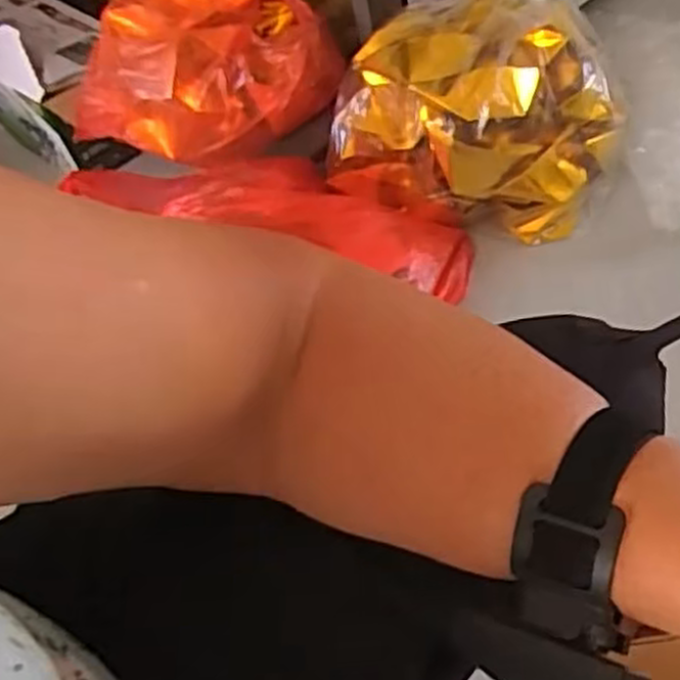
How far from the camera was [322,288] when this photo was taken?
1.062 ft

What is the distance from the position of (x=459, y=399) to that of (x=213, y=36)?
0.80 metres

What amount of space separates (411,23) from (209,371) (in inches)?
31.69

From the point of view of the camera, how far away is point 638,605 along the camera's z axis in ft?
0.86

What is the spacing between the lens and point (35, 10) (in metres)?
1.22

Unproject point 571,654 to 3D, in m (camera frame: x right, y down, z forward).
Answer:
(0.080, 0.107, 0.276)

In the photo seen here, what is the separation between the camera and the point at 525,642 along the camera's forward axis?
0.29m

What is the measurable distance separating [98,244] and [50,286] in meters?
0.03

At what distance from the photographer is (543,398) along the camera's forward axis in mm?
282

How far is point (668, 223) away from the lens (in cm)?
99.3

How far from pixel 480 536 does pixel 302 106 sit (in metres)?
0.86

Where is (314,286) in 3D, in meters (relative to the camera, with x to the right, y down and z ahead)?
(-0.007, -0.021, 0.323)

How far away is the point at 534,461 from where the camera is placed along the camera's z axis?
275 millimetres

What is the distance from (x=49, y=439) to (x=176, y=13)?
0.87 metres

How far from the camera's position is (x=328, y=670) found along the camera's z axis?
41.2 cm

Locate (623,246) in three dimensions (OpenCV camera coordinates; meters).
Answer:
(0.375, -0.123, 1.018)

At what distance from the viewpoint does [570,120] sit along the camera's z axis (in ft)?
3.13
